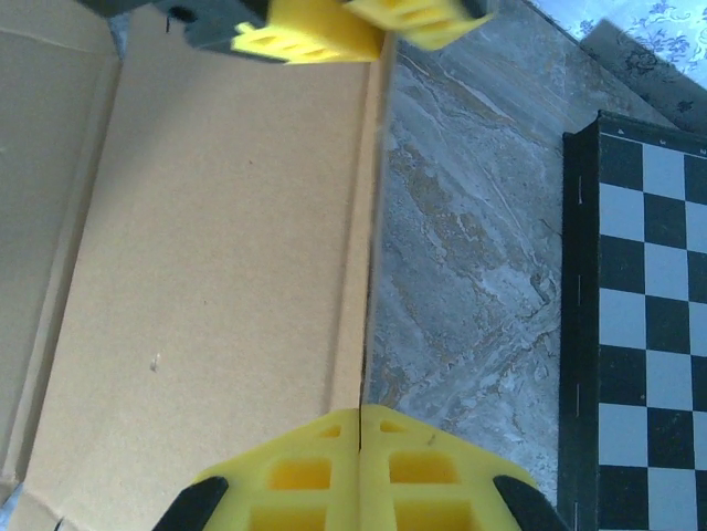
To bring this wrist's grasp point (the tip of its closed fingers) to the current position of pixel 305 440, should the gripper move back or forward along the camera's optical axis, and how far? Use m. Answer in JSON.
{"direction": "back", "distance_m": 0.017}

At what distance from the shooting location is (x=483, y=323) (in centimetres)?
32.4

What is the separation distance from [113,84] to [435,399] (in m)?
0.31

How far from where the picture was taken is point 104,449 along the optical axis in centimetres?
23.8

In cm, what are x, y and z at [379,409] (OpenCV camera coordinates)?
(0.5, 3.0, 8.9)

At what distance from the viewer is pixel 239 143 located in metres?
0.24

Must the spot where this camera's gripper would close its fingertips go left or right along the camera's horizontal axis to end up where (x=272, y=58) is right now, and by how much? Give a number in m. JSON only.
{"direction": "left", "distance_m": 0.025}

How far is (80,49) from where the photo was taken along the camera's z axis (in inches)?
11.24

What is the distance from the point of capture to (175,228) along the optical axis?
0.25m

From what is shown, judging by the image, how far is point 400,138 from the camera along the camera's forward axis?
332 mm

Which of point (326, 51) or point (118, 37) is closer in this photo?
point (326, 51)

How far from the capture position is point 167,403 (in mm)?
227

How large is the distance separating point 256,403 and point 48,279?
166 millimetres

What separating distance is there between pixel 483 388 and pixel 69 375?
0.27m

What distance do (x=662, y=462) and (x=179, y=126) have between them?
15.26 inches

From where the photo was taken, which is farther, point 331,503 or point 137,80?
point 137,80

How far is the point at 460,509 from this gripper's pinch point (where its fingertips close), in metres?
0.04

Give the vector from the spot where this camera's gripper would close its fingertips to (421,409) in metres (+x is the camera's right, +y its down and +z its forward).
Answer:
(0.046, 0.066, 0.210)

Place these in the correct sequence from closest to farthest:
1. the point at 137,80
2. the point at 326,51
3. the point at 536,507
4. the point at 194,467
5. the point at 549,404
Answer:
the point at 536,507 < the point at 326,51 < the point at 194,467 < the point at 137,80 < the point at 549,404

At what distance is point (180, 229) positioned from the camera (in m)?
0.24

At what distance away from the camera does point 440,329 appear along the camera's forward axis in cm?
31.6

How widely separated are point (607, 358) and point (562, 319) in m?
0.05

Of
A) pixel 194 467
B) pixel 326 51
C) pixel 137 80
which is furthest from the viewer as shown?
pixel 137 80

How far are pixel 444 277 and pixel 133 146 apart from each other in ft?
0.75

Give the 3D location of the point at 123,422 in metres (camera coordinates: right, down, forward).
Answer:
(-0.128, 0.086, 0.236)

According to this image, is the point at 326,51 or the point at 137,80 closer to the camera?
the point at 326,51

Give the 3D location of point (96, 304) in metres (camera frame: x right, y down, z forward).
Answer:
(-0.156, 0.023, 0.258)
